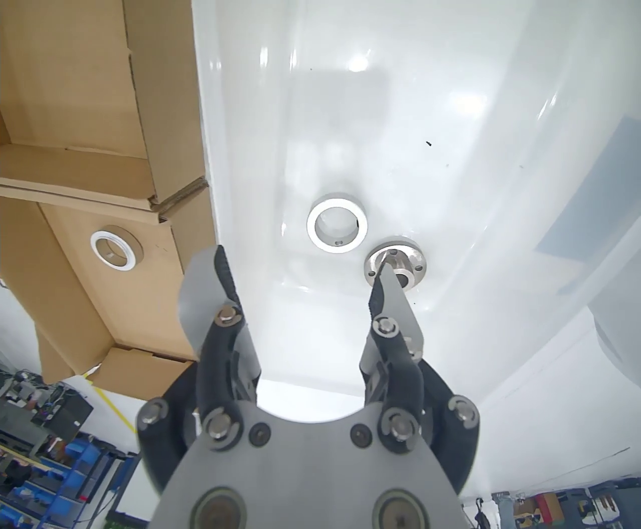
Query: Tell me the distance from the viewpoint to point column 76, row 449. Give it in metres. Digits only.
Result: 3.611
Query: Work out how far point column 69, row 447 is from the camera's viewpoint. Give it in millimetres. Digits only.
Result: 3552
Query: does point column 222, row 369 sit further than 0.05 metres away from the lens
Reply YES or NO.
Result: YES
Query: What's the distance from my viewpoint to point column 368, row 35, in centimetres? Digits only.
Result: 13.4
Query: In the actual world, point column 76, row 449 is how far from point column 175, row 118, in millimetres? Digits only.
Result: 6102
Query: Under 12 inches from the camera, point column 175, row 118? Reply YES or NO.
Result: YES
